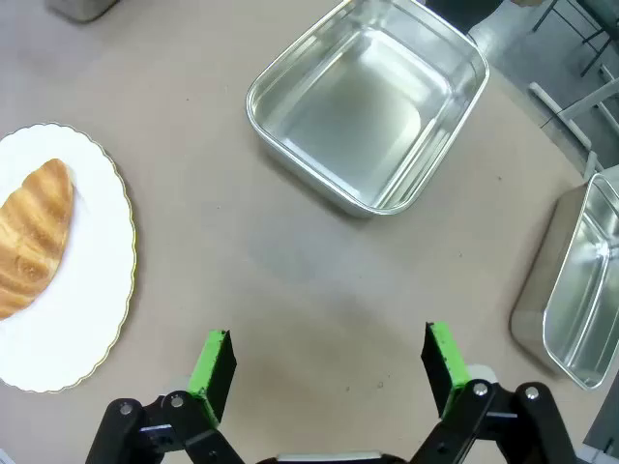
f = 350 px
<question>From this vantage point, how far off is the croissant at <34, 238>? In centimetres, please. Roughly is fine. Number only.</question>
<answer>19</answer>
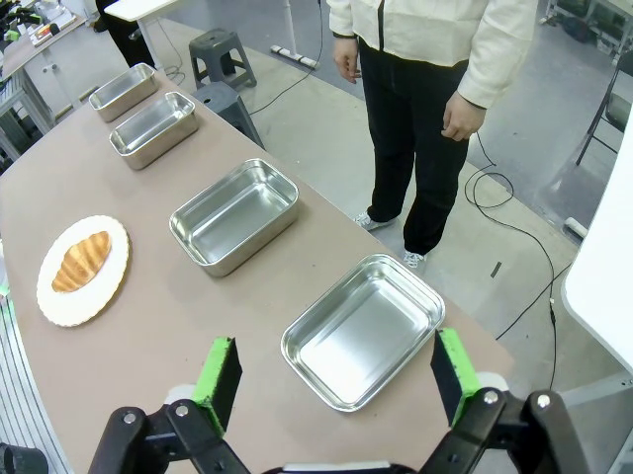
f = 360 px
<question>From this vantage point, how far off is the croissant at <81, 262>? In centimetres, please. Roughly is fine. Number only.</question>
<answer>51</answer>
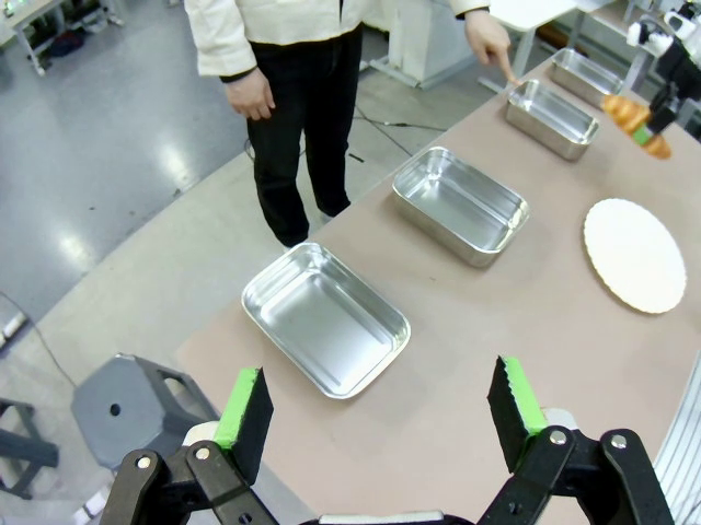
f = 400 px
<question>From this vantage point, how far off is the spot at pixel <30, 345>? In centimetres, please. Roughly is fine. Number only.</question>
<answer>141</answer>
